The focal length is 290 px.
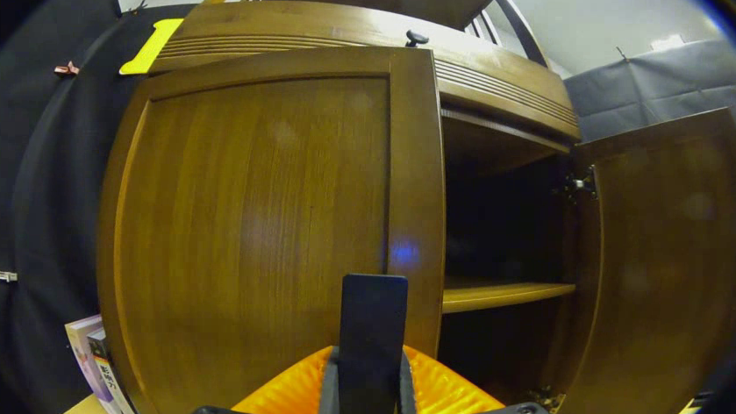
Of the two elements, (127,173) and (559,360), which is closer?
(127,173)

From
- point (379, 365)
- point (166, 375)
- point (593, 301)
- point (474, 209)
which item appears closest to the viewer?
point (379, 365)

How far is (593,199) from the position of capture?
0.29 m

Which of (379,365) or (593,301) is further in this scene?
(593,301)

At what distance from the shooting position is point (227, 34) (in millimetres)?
214

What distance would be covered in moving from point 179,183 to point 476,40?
39.7 centimetres

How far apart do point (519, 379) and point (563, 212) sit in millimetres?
326

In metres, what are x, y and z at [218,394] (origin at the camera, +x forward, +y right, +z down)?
(0.142, -0.111, 0.157)

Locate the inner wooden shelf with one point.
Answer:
(506, 295)

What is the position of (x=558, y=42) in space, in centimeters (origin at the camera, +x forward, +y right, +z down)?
(166.8, 172.3, -171.4)

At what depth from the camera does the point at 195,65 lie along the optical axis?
199 mm

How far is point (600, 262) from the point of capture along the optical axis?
26.5 cm

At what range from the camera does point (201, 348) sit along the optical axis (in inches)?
5.95

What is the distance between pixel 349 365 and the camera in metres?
0.10

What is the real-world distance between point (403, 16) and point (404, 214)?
30.6 centimetres

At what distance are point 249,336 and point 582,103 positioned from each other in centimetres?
144.7

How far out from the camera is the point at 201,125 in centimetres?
17.4

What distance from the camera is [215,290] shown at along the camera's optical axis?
0.522ft
